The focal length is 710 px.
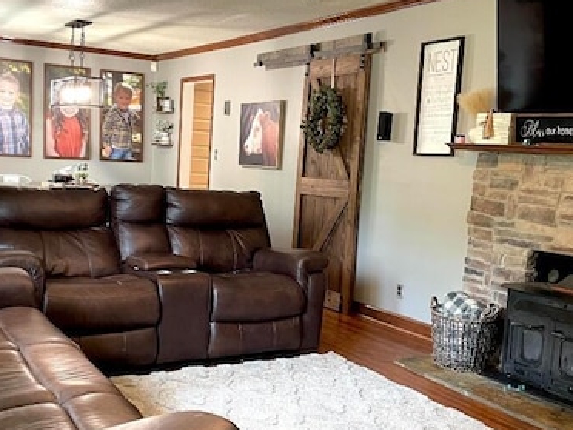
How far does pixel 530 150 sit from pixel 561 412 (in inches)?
58.0

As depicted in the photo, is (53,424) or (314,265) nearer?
(53,424)

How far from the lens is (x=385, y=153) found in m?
5.51

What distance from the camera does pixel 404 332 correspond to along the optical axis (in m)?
5.22

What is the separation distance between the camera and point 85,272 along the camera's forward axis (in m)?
4.31

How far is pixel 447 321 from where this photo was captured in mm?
4280

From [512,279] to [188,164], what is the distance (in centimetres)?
546

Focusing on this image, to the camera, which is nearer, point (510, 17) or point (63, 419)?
point (63, 419)

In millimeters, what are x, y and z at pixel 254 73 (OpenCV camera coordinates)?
(-321, -1434, 7310)

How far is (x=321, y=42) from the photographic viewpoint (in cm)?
630

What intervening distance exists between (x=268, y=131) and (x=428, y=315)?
269cm

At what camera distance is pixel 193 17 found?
21.7ft

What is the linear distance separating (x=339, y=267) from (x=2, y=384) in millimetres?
3865

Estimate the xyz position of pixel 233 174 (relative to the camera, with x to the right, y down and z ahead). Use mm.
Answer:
(-578, -431, 7765)

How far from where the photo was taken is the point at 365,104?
5672 mm

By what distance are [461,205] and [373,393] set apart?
65.7 inches

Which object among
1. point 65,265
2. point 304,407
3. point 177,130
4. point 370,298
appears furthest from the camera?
point 177,130

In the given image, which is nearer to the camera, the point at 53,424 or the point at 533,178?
the point at 53,424

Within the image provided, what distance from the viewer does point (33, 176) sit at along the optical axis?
8.93m

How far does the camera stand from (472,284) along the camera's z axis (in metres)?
4.67

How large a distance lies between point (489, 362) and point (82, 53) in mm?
6735

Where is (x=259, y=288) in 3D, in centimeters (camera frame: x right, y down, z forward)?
(-16, 45, 433)

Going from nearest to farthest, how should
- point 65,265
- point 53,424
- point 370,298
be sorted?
point 53,424
point 65,265
point 370,298
